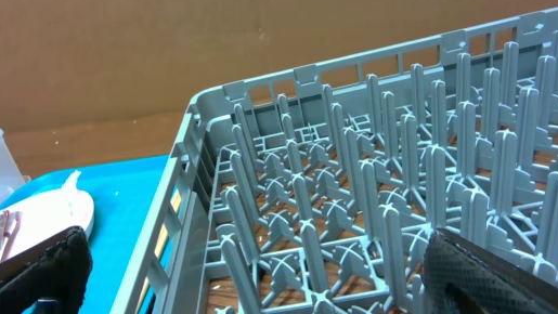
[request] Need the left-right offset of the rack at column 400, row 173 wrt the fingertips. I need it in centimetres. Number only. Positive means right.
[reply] +14.4
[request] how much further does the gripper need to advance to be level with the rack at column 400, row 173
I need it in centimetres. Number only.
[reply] 22.8
